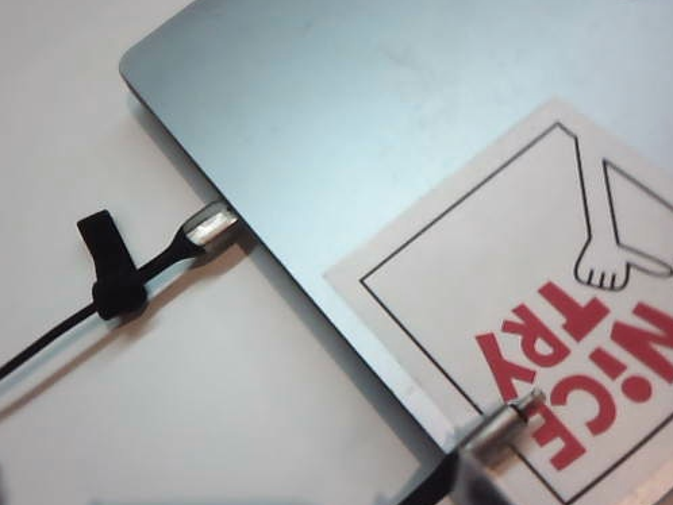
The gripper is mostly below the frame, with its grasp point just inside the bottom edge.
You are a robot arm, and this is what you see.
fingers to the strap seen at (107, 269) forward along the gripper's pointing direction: 0.124m
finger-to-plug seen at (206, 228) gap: 0.123m
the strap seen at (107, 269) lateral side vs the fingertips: left
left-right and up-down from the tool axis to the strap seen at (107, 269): left 0.055m, down 0.036m
